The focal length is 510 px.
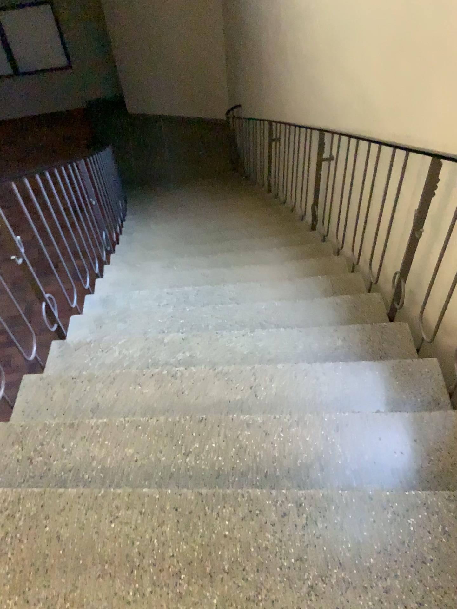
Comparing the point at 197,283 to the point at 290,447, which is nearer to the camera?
the point at 290,447

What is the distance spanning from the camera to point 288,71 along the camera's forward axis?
4.34 metres

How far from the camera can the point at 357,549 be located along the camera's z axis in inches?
48.2

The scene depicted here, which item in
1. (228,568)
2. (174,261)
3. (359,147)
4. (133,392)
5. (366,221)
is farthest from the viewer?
(174,261)

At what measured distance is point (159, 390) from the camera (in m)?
1.96

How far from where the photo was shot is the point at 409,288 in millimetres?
2279

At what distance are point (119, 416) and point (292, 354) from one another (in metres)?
0.78

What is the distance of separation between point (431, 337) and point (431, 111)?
0.97m

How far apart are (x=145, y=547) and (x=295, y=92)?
3865mm

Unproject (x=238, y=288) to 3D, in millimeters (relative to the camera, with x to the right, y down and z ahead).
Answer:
(62, -61, 2980)

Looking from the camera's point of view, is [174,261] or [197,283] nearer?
[197,283]

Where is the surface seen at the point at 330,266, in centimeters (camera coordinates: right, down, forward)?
(66, -20, 324)

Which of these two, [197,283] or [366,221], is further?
[197,283]

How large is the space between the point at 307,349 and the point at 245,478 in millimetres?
816

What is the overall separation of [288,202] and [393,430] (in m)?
3.51

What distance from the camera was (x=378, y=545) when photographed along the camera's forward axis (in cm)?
123

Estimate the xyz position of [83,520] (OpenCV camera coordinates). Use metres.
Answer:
(-0.37, 0.58, 1.31)

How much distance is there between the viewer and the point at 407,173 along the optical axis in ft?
7.29

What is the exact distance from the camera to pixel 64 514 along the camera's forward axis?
4.34 feet

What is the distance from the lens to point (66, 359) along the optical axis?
2.22m

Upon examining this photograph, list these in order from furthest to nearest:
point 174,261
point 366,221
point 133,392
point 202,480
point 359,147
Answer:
point 174,261
point 359,147
point 366,221
point 133,392
point 202,480

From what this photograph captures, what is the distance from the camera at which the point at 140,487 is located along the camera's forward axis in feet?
4.81

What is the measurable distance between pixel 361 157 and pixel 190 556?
236 centimetres
